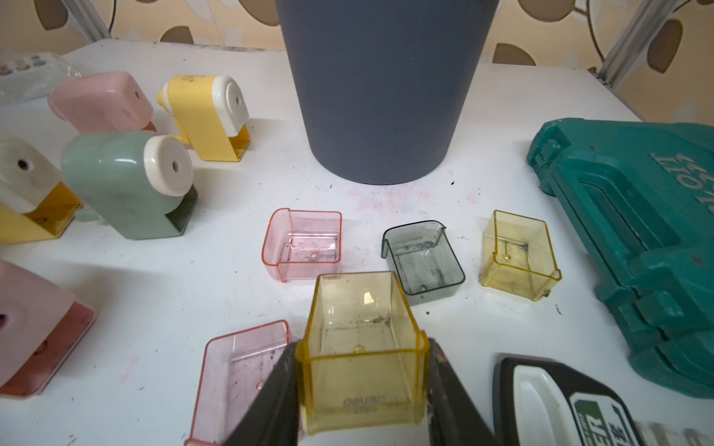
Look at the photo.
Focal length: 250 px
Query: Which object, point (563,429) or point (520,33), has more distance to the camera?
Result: point (520,33)
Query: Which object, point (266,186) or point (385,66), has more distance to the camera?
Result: point (266,186)
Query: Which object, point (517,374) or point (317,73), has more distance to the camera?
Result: point (317,73)
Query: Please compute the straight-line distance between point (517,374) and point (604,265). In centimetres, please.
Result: 11.3
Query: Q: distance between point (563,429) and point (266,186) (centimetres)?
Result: 31.4
